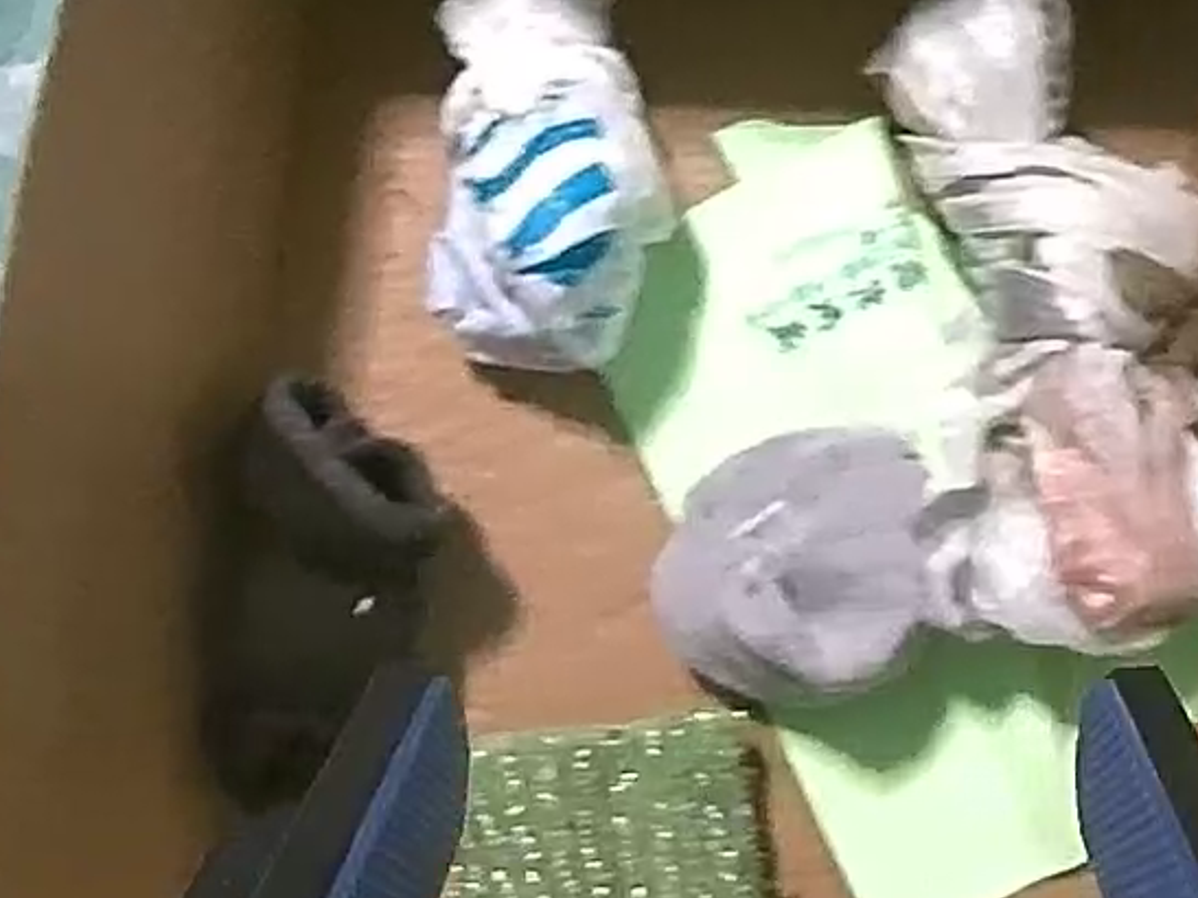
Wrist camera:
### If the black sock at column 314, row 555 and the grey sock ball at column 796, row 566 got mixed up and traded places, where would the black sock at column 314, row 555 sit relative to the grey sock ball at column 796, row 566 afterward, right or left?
right

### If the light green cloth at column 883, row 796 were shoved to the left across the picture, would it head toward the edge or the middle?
the middle

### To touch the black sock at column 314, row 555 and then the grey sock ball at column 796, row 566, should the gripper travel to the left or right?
right

